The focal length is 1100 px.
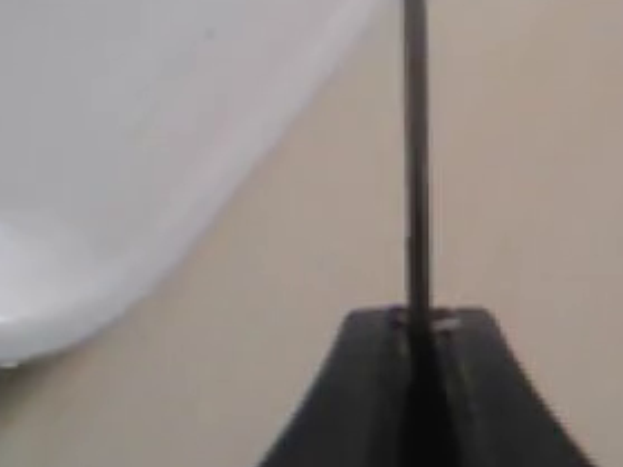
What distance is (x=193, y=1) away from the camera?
178 mm

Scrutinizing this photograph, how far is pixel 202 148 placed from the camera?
17.8 centimetres

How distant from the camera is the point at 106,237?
0.546 ft

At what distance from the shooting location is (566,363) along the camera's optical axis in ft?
0.768

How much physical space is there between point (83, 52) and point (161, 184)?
23 mm

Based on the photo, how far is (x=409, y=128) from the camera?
0.679 ft

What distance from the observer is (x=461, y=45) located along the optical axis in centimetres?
21.6

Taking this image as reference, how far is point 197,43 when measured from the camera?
0.585 ft

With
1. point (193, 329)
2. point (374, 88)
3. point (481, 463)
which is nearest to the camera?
point (481, 463)

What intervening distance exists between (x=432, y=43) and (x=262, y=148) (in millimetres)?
48

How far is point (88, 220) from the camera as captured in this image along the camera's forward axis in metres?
0.166

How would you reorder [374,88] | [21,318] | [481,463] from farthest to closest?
[374,88], [21,318], [481,463]

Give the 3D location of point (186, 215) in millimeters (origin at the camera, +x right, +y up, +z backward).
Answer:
(-19, 3, -174)

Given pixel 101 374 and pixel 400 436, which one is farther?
pixel 101 374

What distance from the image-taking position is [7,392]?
0.161 m

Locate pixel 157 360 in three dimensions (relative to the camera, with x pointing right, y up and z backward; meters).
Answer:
(-0.023, -0.019, -0.175)

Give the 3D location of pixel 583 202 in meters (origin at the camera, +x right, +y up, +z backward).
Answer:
(0.060, 0.007, -0.238)

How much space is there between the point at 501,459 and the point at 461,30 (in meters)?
0.142

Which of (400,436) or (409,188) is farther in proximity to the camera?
(409,188)

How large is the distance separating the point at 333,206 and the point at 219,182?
26 millimetres

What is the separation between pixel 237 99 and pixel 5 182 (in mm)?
41

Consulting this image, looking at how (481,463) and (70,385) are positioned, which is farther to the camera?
(70,385)
